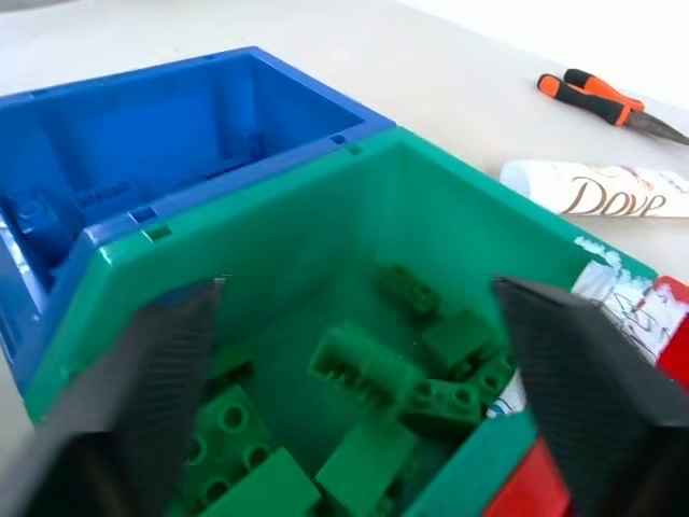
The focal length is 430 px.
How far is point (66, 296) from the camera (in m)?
0.13
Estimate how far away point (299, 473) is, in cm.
12.8
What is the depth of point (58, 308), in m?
0.13
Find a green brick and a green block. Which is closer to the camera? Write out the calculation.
Green brick: pixel (441, 409), depth ≈ 15.6 cm
Green block: pixel (357, 476), depth ≈ 13.2 cm
Comparison: 13.2 < 15.6
Closer: green block
